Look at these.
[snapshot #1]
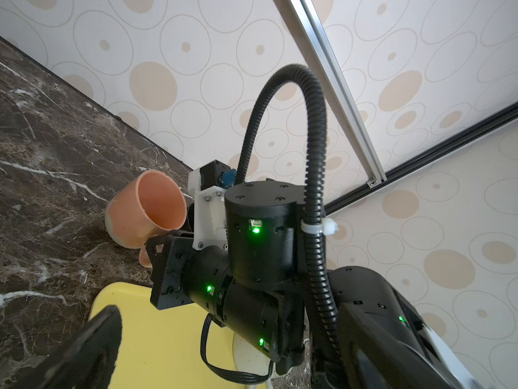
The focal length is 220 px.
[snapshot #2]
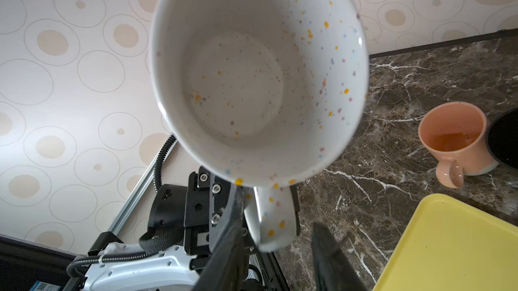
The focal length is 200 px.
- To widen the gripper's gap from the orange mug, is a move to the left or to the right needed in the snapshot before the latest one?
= right
